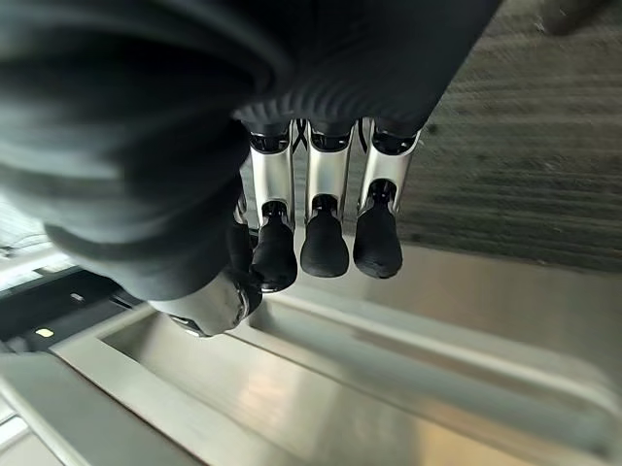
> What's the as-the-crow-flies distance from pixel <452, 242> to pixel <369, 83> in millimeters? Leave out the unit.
599
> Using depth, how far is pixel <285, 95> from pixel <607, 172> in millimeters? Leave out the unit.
601
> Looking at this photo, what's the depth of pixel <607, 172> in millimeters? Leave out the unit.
445
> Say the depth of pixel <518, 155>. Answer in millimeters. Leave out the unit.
492
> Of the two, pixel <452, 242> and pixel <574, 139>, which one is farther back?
pixel <452, 242>
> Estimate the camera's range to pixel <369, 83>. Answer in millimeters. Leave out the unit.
66
